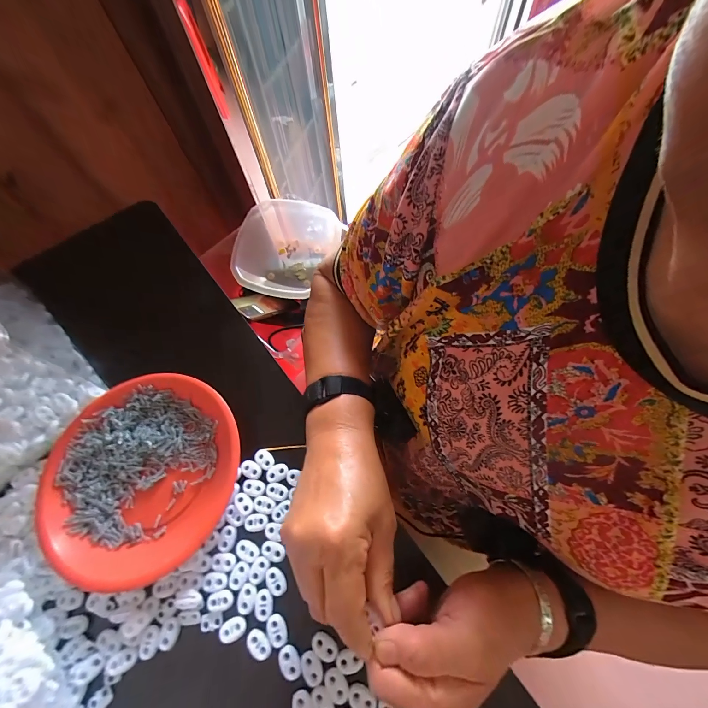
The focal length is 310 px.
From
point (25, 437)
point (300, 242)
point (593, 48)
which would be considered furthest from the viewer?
point (300, 242)

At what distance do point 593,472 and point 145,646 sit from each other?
0.38 m

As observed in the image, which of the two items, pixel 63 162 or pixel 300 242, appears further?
pixel 300 242

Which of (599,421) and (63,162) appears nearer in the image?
(599,421)

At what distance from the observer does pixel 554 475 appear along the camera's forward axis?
0.20m

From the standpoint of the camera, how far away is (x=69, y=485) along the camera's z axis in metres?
0.31

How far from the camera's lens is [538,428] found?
0.658 feet

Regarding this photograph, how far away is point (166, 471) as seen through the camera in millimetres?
323

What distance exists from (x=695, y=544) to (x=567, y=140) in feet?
0.74

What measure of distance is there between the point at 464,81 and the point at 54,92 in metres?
0.62

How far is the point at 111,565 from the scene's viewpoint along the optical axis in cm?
27.9

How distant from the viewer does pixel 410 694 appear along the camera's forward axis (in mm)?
174

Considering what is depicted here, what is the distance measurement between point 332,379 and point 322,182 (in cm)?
93.2

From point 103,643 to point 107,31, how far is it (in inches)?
28.95

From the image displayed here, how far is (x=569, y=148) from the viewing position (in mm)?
145

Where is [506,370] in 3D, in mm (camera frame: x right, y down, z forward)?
(99, 11, 200)

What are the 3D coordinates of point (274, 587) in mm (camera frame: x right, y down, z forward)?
(-71, 210, 277)

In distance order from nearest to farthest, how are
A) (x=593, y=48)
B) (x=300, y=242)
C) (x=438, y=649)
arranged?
(x=593, y=48)
(x=438, y=649)
(x=300, y=242)

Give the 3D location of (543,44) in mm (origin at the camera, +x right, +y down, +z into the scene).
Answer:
(85, -140, 139)

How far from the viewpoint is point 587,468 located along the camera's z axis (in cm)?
19.0

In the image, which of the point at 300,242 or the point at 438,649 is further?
the point at 300,242

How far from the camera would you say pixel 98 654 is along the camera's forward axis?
0.26 metres

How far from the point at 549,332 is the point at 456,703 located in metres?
0.21
